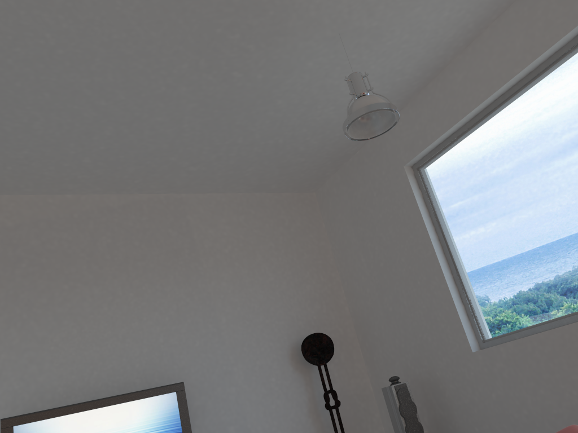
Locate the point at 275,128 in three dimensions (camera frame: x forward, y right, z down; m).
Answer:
(4.60, -0.12, -0.81)

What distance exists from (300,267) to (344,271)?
0.52 metres

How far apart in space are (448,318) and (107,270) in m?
3.12

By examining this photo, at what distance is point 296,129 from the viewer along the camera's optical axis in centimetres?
471

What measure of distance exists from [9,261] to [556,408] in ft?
14.7

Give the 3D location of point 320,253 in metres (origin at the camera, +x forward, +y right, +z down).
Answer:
(5.83, 0.36, 0.43)

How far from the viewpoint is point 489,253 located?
418cm

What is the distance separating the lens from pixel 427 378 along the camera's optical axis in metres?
4.66

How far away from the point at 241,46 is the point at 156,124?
41.3 inches

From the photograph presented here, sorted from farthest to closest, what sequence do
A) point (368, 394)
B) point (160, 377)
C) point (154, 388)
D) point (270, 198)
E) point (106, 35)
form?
point (270, 198), point (368, 394), point (160, 377), point (154, 388), point (106, 35)

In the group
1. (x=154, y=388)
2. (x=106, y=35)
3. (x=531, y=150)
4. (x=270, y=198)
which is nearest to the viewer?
(x=106, y=35)

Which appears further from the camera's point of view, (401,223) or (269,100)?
(401,223)

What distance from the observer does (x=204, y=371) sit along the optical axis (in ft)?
15.2

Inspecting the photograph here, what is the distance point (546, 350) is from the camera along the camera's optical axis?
3633 mm

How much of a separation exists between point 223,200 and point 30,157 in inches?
80.0

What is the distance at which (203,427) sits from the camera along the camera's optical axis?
4.42 meters

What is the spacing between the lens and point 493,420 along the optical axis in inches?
159

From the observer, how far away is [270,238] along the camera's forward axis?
221 inches

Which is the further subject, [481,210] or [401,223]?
[401,223]

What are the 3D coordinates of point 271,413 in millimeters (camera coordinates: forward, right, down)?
(4744, -169, 1870)

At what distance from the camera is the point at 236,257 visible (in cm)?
530

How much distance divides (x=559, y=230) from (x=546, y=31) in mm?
1425
